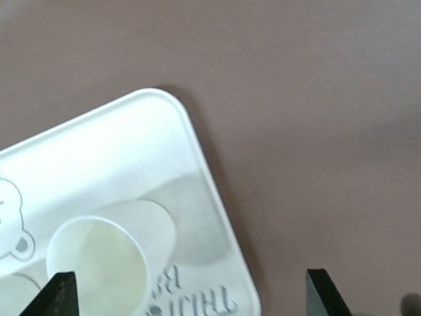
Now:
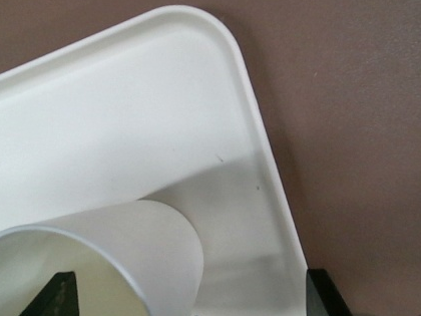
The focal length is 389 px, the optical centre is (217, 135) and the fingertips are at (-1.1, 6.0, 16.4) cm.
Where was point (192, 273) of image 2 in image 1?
[168, 239]
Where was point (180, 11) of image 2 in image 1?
[150, 92]
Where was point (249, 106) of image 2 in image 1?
[194, 145]
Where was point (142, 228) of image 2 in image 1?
[137, 214]
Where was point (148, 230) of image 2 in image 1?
[140, 215]
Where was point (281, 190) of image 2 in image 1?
[216, 193]
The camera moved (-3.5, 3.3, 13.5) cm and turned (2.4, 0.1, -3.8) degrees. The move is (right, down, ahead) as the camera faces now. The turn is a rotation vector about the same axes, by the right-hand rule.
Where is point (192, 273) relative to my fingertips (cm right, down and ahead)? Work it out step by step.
In image 1: (168, 239)
Lens distortion: small
Without the rotation = (168, 239) rotated by (-2.4, -0.1, 3.8) degrees = (159, 253)
Parallax in x = 159 - 192 = -33 px
Pixels from centre = 159 - 217 = -58 px
Depth = (focal length * move right - pixels from centre * move ahead) / parallax = (389 * (-3.5) - (-58) * 13.5) / (-33) = (-1361.5 - (-783)) / (-33) = -578.5 / (-33) = 17.5 cm
Right of the camera = (x - centre x) * depth / focal length = (192 - 217) * 17.5 / 389 = -1.1 cm
Down from the camera = (y - centre y) * depth / focal length = (273 - 135) * 17.5 / 389 = 6.2 cm
From the fingertips = (right, down, depth) - fingertips = (-1.1, 6.2, 17.5) - (-1.1, 6.0, 16.4) = (0.0, 0.2, 1.1) cm
Would closing now pinch that exact spot? maybe
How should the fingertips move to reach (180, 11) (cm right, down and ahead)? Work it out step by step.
In image 1: (150, 92)
Lens distortion: small
Without the rotation = (150, 92) rotated by (-2.4, -0.1, 3.8) degrees = (152, 104)
Parallax in y = 104 - 11 = 93 px
Pixels from centre = 104 - 135 = -31 px
Depth = (focal length * move down - pixels from centre * move ahead) / parallax = (389 * 3.3 - (-31) * 13.5) / 93 = (1283.7 - (-418.5)) / 93 = 1702.2 / 93 = 18.3 cm
Right of the camera = (x - centre x) * depth / focal length = (180 - 217) * 18.3 / 389 = -1.7 cm
Down from the camera = (y - centre y) * depth / focal length = (11 - 135) * 18.3 / 389 = -5.8 cm
From the fingertips = (right, down, depth) - fingertips = (-1.7, -5.8, 18.3) - (-1.1, 6.0, 16.4) = (-0.6, -11.8, 1.9) cm
Would closing now pinch that exact spot? no
